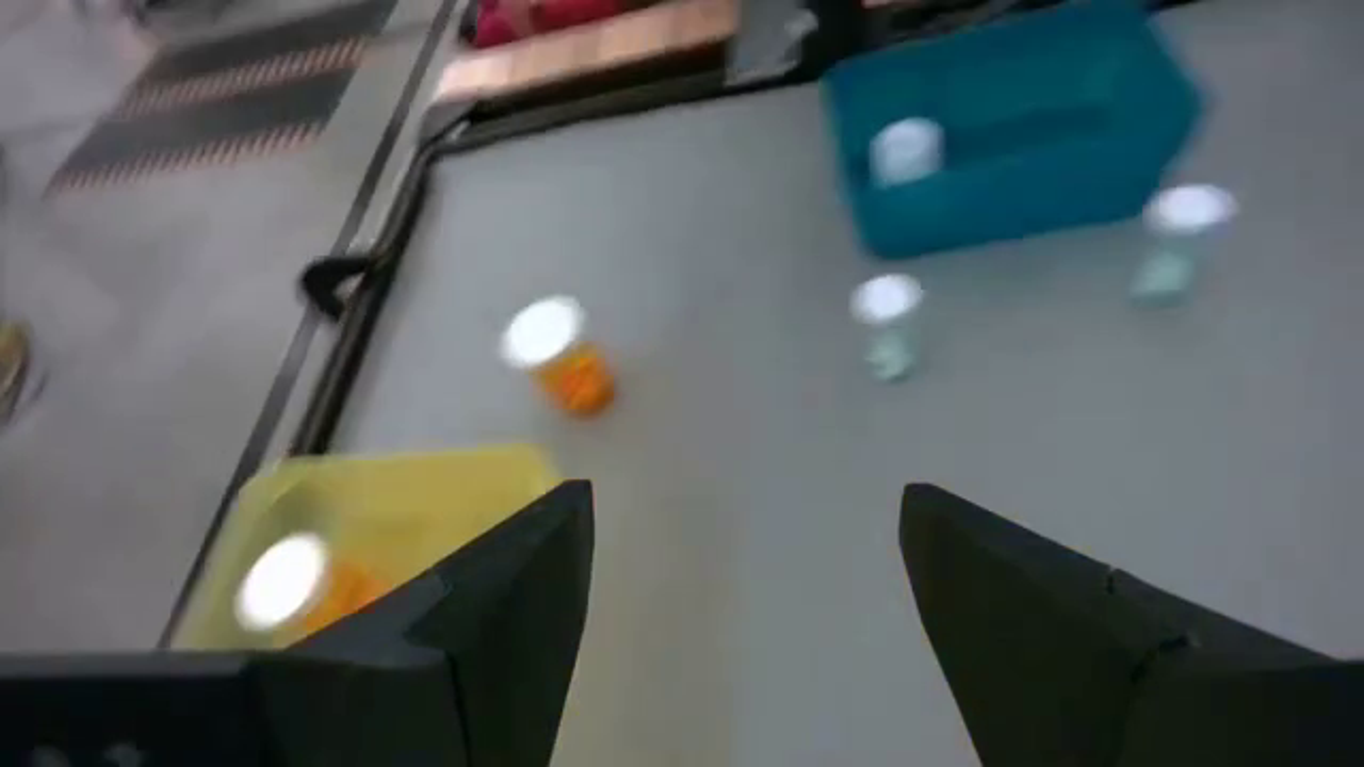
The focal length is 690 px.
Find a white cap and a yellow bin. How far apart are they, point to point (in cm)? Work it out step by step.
White cap: pixel (542, 331), depth ≈ 39.8 cm
Yellow bin: pixel (395, 510), depth ≈ 42.8 cm
Gap across the image ≈ 14.6 cm
Depth gap = 42.8 − 39.8 = 3.0 cm
Straight-line distance = √(gap across the image² + depth gap²) = √(14.6² + 3.0²) = 14.9 cm
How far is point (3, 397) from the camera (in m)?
2.351
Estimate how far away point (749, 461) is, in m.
0.394
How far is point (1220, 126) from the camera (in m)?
0.421
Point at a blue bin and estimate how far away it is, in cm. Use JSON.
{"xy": [1053, 88], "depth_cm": 46.0}
